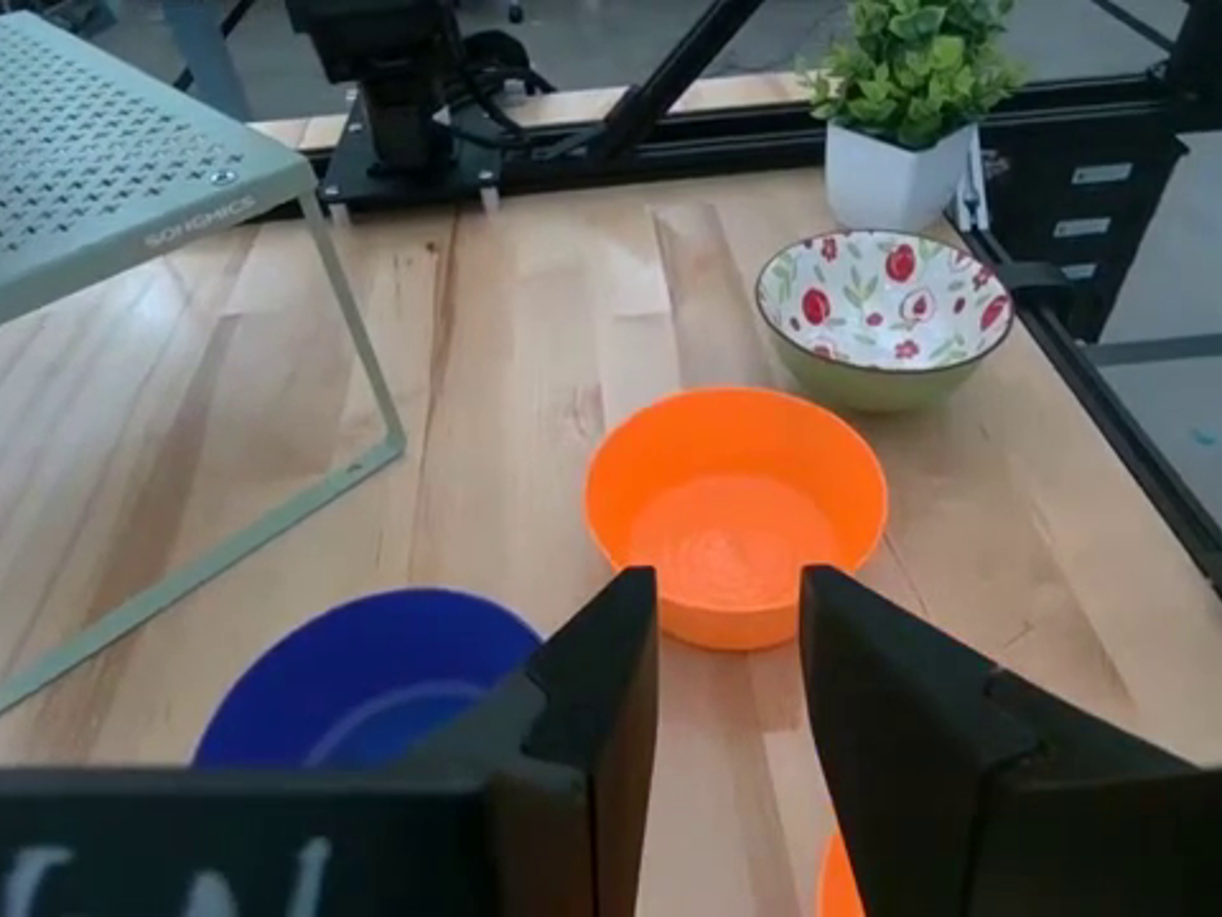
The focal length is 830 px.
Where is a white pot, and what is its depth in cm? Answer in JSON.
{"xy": [892, 187], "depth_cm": 49.4}
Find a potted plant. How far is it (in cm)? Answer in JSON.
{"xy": [910, 85], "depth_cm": 44.4}
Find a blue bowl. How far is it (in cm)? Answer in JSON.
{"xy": [388, 663], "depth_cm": 30.3}
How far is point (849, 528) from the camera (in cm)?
34.2
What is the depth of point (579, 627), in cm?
8.6
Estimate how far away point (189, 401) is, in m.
0.450
